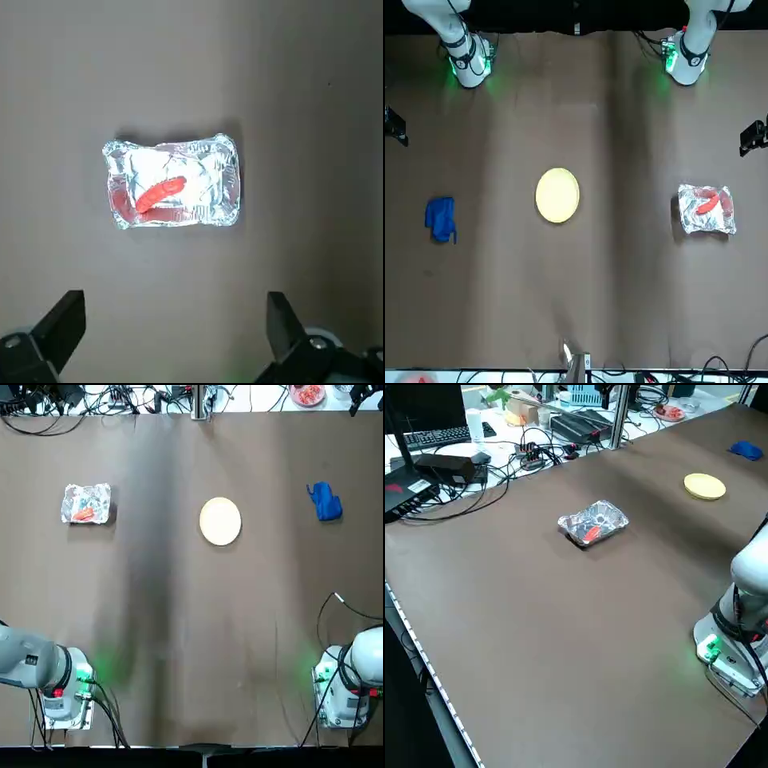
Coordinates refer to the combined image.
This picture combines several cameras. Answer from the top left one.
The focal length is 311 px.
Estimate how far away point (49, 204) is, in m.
0.582
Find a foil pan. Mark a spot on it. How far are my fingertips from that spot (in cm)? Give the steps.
Where the fingertips would meet: at (177, 296), depth ≈ 15.6 cm
Foil pan: at (206, 181), depth ≈ 55.8 cm
Ahead = object depth - fingertip depth = 55.8 - 15.6 = 40.2 cm
Right of the fingertips ≈ 2.9 cm
Down from the fingertips ≈ -7.7 cm
Straight-line distance = √(ahead² + right² + down²) = √(40.2² + 2.9² + (-7.7)²) = 41.0 cm
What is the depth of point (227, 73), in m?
0.530
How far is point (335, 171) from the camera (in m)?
0.557
